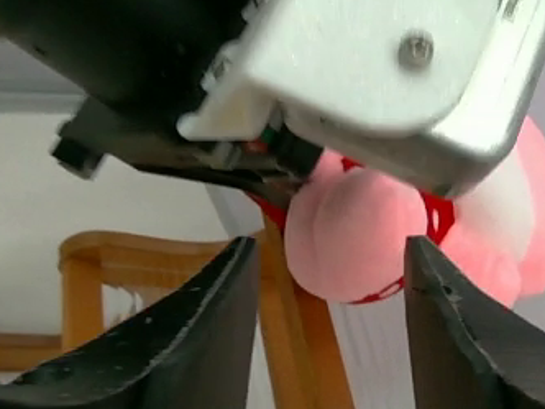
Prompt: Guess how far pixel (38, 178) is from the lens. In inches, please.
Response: 23.2 in, roughly.

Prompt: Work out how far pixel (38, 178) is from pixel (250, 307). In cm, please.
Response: Approximately 49.6 cm.

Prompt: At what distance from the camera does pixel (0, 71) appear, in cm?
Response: I'd estimate 66.5 cm.

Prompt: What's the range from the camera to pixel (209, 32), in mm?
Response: It's 161 mm away.

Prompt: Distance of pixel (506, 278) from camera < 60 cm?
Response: yes

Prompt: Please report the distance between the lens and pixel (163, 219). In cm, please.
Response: I'd estimate 63.7 cm.

